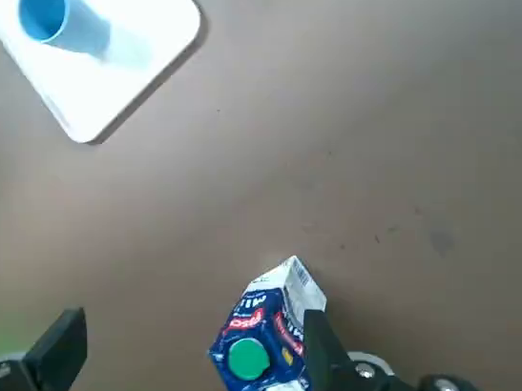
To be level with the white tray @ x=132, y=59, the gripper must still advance 0.391 m.
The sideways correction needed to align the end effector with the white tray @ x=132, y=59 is 0.114 m to the left.
